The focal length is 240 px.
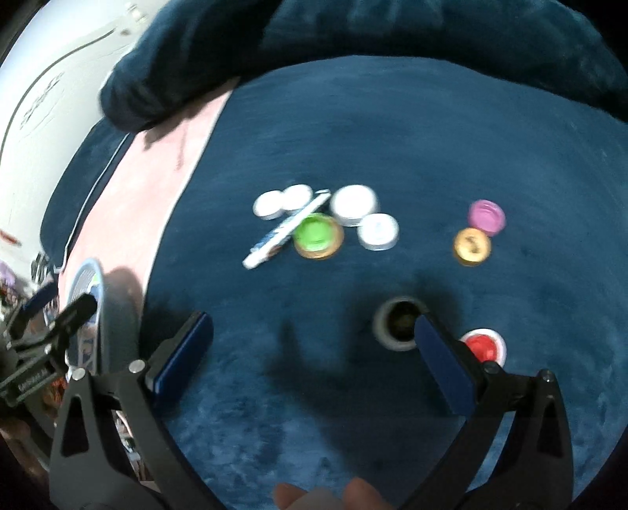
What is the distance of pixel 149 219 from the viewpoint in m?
0.351

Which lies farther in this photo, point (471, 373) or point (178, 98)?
point (178, 98)

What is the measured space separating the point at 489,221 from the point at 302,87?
1.124 ft

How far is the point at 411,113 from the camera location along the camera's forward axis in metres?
0.236

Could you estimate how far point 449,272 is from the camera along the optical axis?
0.553 feet

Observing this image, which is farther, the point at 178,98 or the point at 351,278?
the point at 178,98

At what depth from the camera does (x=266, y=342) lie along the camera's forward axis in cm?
20.3

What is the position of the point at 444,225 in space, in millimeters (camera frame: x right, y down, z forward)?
(115, -21, 183)

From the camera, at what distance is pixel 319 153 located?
264mm

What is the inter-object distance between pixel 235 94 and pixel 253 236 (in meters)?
0.361

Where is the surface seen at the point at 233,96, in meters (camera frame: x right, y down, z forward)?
(-0.160, -0.319, 0.411)

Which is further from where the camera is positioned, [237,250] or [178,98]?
[178,98]

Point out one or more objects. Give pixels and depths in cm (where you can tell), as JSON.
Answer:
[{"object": "black ring cap", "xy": [397, 323]}, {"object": "gold cap", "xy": [470, 245], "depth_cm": 15.9}, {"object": "red cap", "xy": [483, 347], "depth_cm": 12.9}, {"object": "pink cap", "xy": [486, 216], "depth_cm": 16.1}, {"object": "small blue-white tube", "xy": [286, 230], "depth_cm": 22.2}, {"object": "dark blue blanket", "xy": [392, 118], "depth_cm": 24.4}]

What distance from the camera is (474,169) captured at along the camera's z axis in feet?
0.612

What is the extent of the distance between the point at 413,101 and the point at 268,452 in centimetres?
41.5

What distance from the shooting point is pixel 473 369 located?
62 mm

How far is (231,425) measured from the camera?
18.0cm

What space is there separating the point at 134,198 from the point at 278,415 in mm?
494
